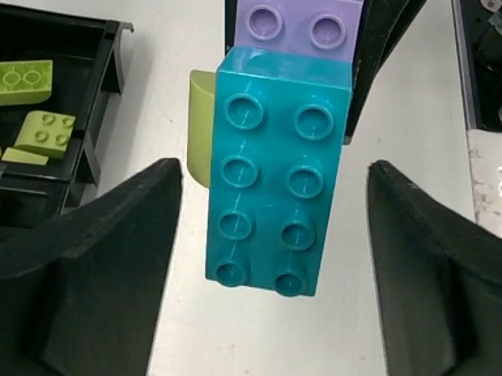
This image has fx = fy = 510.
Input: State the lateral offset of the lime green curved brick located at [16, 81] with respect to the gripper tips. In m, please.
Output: 0.228 metres to the left
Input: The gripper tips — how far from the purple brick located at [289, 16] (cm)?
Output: 4.6 centimetres
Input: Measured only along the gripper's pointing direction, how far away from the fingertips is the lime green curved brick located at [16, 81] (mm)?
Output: 211 millimetres
